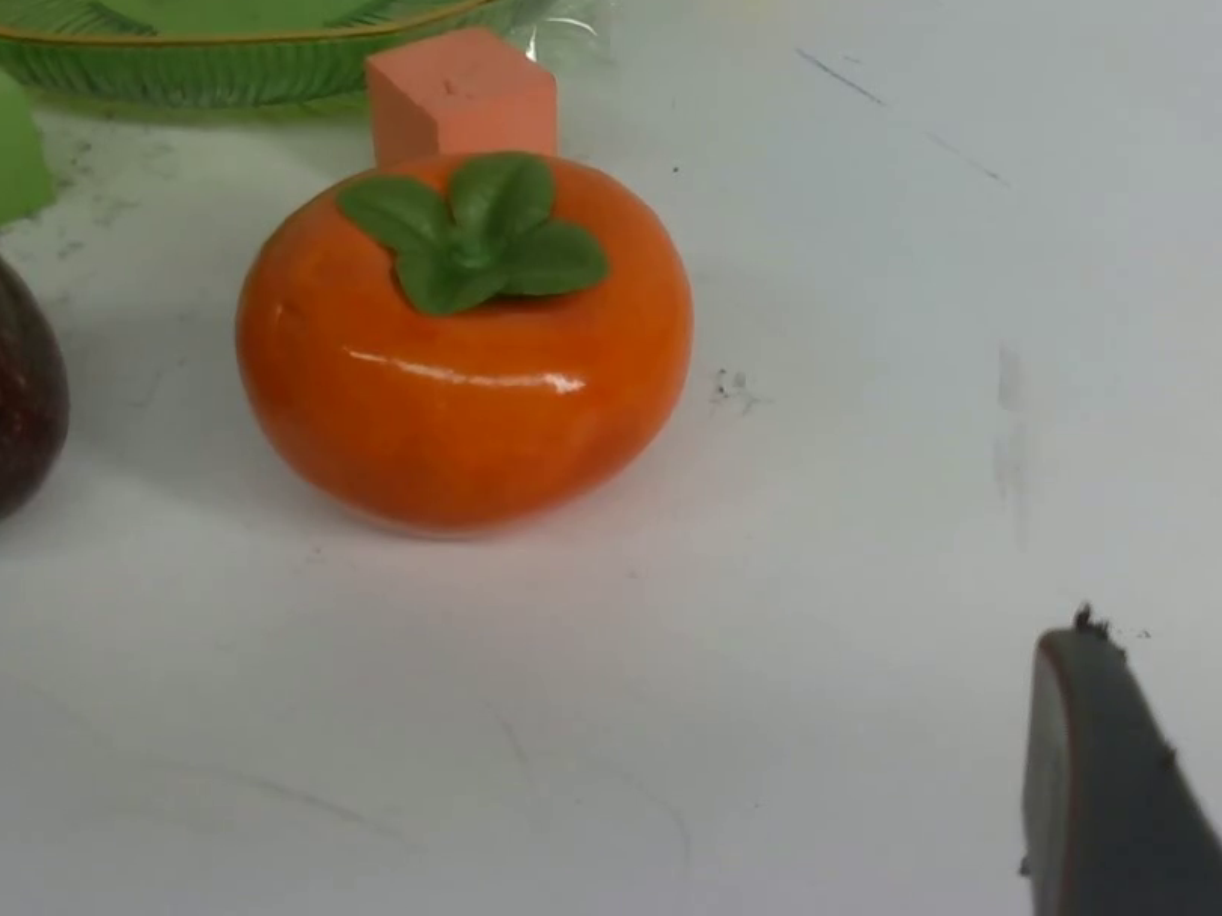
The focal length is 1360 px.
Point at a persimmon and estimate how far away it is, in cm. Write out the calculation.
Location: (466, 293)
Edges: (248, 394), (689, 288)
Size in the image = sqrt((689 - 248)^2 + (394 - 288)^2) = 454 px
Actual size ≈ 8.5 cm
Distance = focal length * actual size / size in the image = 1360 * 8.5 / 454 = 25.5 cm
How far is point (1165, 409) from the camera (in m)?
0.325
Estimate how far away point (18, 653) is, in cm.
25.2
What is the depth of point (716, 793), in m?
0.242
